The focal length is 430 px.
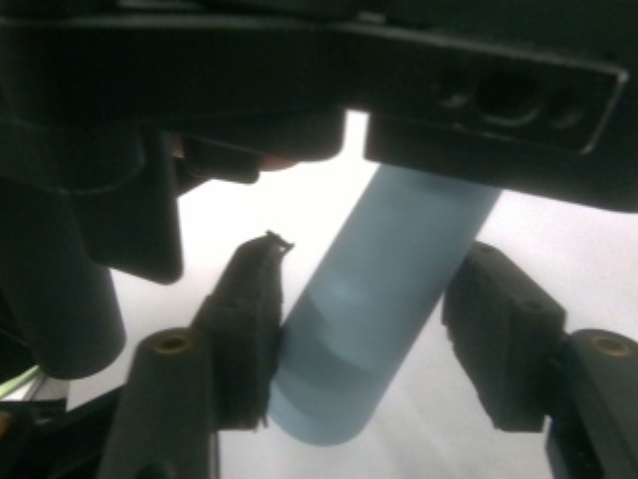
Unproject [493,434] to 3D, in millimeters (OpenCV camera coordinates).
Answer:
(55, 61, 134)

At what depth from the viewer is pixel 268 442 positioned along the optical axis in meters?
0.164

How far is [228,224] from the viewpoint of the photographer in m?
0.304

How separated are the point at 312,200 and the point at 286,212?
1.9cm

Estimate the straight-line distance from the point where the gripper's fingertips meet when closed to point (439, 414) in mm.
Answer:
68

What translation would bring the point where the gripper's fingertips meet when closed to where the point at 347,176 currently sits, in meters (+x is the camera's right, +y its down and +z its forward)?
(0.009, -0.050, 0.177)

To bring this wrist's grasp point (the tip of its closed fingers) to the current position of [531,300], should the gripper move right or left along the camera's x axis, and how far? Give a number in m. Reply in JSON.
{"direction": "right", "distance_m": 0.027}

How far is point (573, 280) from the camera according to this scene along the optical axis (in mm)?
163

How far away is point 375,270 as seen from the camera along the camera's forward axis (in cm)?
7.9

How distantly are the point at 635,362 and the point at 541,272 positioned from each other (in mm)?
117

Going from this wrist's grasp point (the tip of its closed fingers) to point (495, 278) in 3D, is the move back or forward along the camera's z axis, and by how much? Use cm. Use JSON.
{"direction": "back", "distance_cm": 3.1}

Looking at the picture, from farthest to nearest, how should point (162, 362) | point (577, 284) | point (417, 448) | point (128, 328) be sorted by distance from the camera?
1. point (128, 328)
2. point (577, 284)
3. point (417, 448)
4. point (162, 362)

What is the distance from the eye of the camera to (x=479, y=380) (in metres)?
0.083

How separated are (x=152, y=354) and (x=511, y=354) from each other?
58 mm

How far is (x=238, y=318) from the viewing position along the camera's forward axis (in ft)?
0.237

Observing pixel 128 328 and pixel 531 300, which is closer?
pixel 531 300

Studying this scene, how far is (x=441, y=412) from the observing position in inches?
5.73

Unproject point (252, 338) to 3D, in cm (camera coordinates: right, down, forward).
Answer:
(-1.1, 1.6, 7.2)

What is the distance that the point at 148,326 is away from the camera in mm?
250

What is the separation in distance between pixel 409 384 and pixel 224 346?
0.347 ft

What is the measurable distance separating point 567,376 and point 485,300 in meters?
0.019

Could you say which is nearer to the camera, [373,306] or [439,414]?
[373,306]

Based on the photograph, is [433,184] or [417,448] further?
[417,448]

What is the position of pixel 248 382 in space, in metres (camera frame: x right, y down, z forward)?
(-0.012, 0.024, 0.073)

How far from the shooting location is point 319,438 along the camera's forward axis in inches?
3.51

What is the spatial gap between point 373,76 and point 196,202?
320 millimetres

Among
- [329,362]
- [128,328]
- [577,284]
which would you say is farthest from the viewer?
[128,328]
